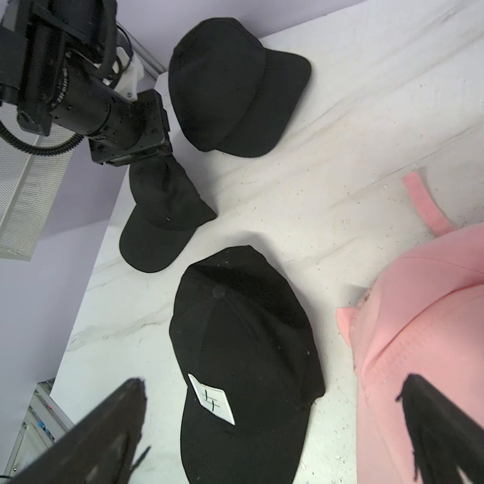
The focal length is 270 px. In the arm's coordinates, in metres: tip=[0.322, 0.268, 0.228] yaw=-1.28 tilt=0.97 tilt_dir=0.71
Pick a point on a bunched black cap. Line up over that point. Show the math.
Bunched black cap: pixel (160, 217)
Where the gripper would land: (357, 375)
Offset right in the image ~ -0.287 m
Offset up in the image ~ 0.195 m
Image right, in the arm's axes = (cos(yaw), sin(yaw)) = (cos(-1.28), sin(-1.28)) = (0.287, -0.958)
Image up, in the arm's axes = (-sin(yaw), cos(yaw)) = (0.958, 0.287)
Move = offset right * image right + offset up * image up = -0.287 * (0.287, -0.958) + 0.195 * (0.958, 0.287) = (0.104, 0.331) m
Goal = tip + move = (0.322, 0.268) + (0.104, 0.331) = (0.426, 0.599) m
Length of the move = sqrt(0.104**2 + 0.331**2) = 0.347 m
Lined up to begin with (within 0.02 m)? 0.347 >= 0.02, so no
